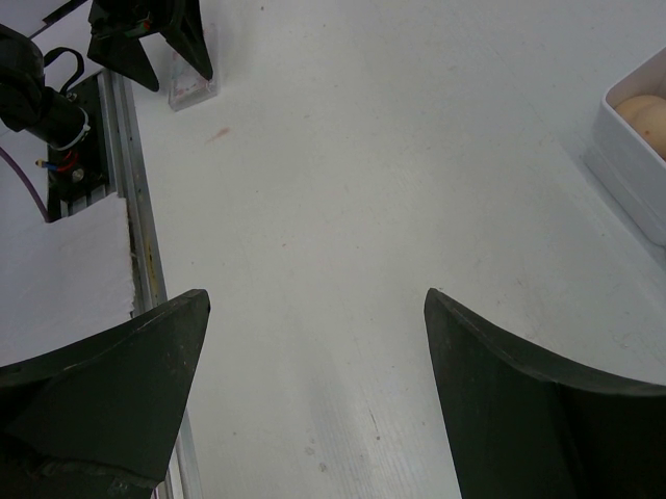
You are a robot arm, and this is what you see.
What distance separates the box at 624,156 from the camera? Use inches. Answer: Approximately 10.2 inches
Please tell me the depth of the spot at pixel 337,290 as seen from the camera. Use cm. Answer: Approximately 35.0 centimetres
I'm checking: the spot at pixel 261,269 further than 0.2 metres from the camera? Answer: Yes
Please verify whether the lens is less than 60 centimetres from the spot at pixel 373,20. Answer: Yes
